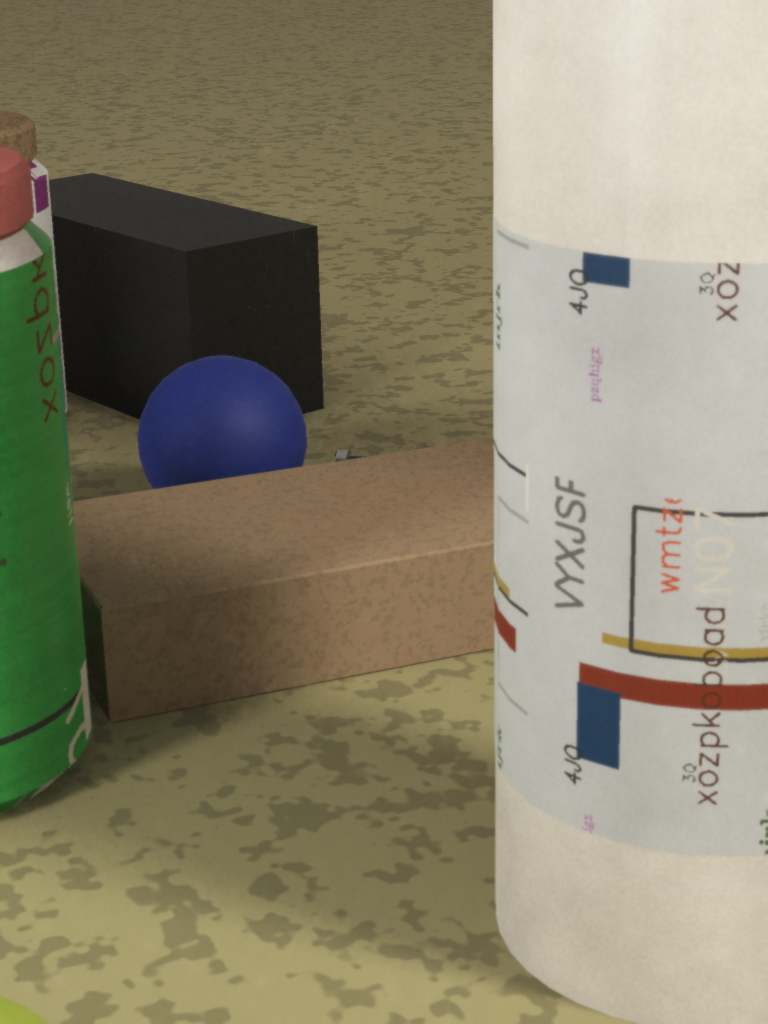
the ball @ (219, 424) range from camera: 0.62m
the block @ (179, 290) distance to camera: 0.73m
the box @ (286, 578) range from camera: 0.52m
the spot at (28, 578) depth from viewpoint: 0.46m
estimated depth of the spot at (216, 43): 1.94m
